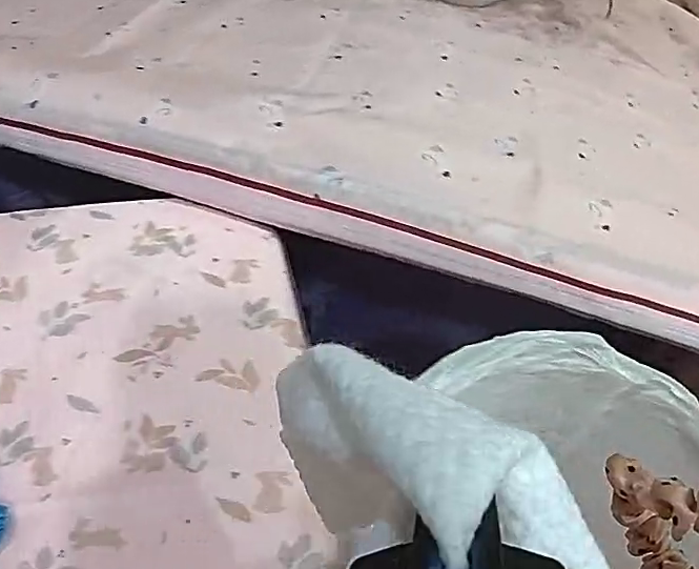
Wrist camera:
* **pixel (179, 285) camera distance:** 15.4 inches
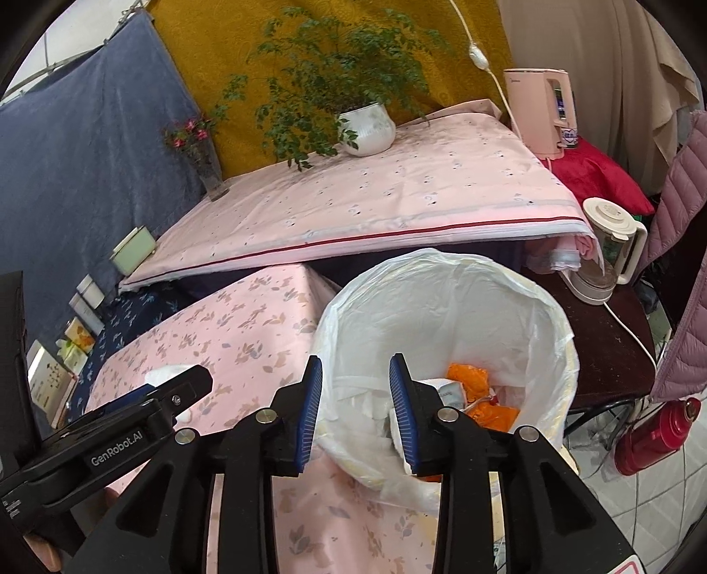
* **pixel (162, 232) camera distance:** 39.6 inches
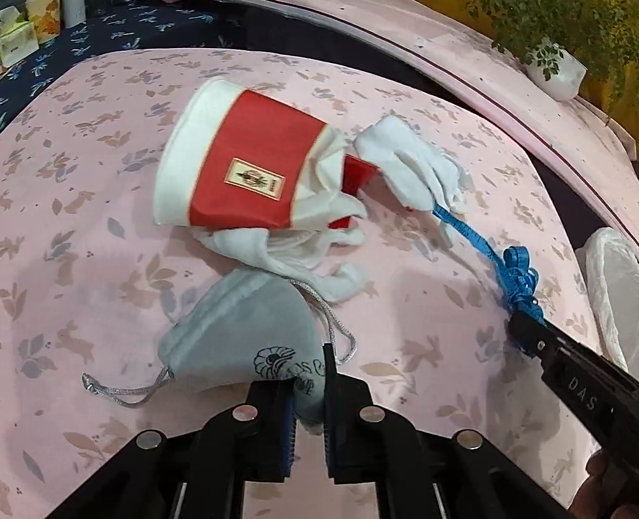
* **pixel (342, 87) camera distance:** 12.2 inches
